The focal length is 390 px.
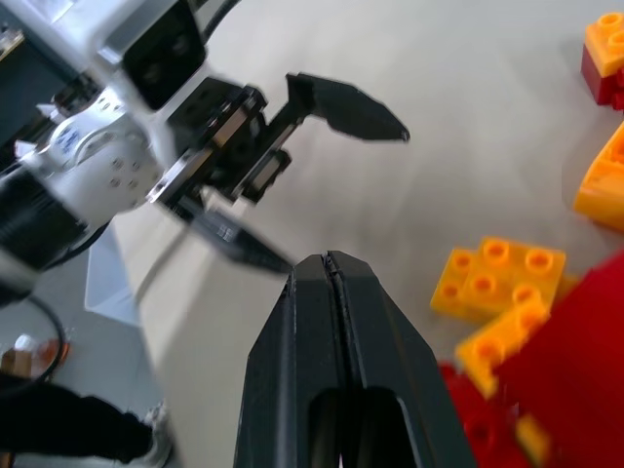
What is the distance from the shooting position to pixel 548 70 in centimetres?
21.1

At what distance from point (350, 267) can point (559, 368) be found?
0.262 feet

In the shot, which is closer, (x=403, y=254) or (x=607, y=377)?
(x=607, y=377)

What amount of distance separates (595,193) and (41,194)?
270 mm

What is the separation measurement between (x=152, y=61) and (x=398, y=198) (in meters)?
0.14

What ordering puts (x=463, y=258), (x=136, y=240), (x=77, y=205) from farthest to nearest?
(x=136, y=240)
(x=77, y=205)
(x=463, y=258)

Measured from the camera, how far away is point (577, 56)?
0.21 meters

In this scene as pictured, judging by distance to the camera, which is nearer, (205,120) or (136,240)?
(205,120)

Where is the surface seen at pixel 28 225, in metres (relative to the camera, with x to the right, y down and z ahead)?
(-0.156, -0.004, 0.213)

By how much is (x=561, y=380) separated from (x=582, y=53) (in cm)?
18.5

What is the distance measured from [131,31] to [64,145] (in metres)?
0.10

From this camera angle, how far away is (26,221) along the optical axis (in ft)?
0.70

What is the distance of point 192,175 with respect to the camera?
178mm

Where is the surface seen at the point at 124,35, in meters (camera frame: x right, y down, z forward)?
(-0.069, -0.074, 0.144)

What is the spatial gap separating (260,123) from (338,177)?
0.07 meters

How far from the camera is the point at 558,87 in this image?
0.20 meters

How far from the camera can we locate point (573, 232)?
0.535ft

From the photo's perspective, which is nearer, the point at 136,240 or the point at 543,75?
the point at 543,75

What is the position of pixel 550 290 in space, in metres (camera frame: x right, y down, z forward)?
(0.088, 0.021, 0.137)

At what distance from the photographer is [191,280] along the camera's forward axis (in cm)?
28.3

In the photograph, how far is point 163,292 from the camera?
11.60 inches

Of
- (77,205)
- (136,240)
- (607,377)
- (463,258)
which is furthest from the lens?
(136,240)

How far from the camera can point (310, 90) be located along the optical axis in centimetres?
20.1
